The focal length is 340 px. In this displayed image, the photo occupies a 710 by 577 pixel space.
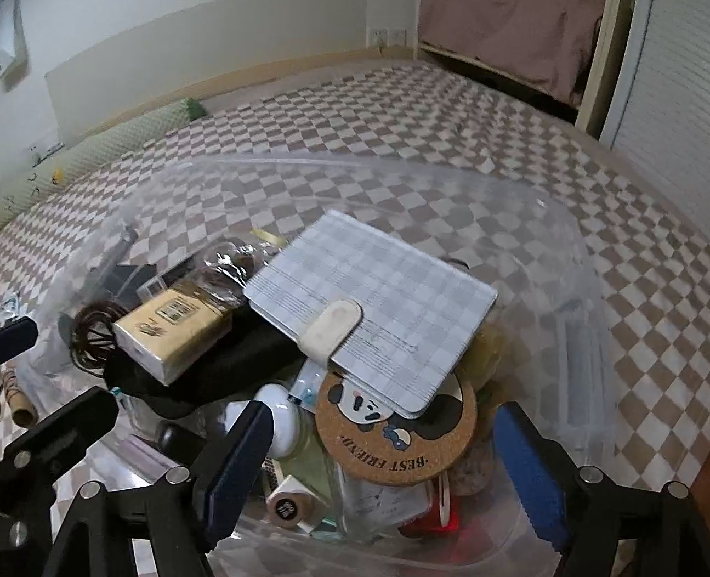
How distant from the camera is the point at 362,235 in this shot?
249mm

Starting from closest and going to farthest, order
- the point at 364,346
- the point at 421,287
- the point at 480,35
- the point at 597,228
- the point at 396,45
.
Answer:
the point at 364,346
the point at 421,287
the point at 597,228
the point at 480,35
the point at 396,45

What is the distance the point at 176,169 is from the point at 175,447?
0.845 ft

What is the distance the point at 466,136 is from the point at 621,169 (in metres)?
0.389

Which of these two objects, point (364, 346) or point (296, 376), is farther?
point (296, 376)

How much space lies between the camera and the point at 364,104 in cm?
83.9

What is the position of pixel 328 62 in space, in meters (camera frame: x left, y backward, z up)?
(0.118, -1.075, 0.858)

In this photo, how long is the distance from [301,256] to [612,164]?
78.0 centimetres

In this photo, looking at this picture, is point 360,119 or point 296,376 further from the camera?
point 360,119

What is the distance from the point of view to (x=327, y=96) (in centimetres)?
90.4

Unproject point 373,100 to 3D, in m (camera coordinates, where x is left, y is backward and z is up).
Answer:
(-0.042, -0.855, 0.534)

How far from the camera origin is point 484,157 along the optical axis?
631 mm

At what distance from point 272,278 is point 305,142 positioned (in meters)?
0.580

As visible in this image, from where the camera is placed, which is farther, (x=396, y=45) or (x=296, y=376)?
(x=396, y=45)

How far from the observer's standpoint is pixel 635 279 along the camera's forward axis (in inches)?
15.15

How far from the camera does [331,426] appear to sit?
0.613ft

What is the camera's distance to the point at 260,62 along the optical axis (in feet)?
3.190

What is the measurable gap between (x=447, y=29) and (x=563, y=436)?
1.329 m

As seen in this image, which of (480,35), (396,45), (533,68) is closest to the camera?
(533,68)

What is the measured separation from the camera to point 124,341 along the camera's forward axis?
0.607ft

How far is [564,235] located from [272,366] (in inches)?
8.48

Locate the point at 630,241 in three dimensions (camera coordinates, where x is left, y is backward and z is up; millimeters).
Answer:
(-471, -441, 94)

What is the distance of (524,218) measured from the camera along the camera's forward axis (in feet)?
0.715
